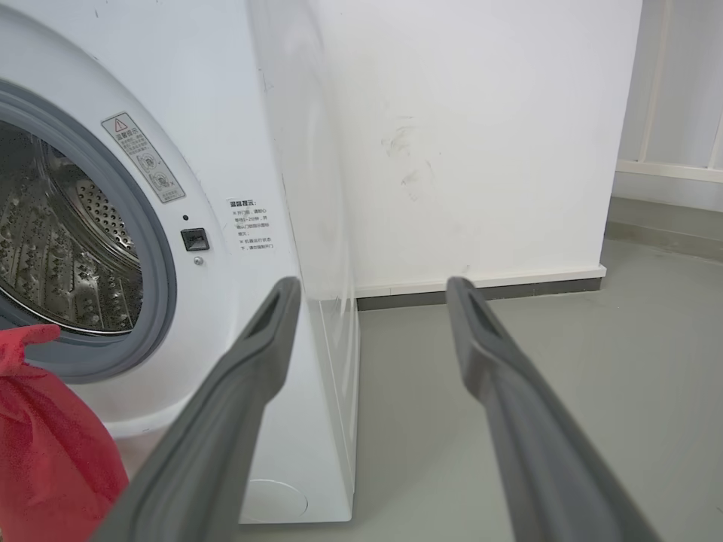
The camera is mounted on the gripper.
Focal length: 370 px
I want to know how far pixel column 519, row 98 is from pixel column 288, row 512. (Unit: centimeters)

93.1 centimeters

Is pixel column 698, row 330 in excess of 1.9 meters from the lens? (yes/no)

no

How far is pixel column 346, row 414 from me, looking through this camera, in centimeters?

58.5 centimeters

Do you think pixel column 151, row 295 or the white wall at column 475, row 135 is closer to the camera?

pixel column 151, row 295

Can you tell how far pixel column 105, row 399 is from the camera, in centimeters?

47.2 centimeters

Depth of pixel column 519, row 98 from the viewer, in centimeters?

83.2 centimeters

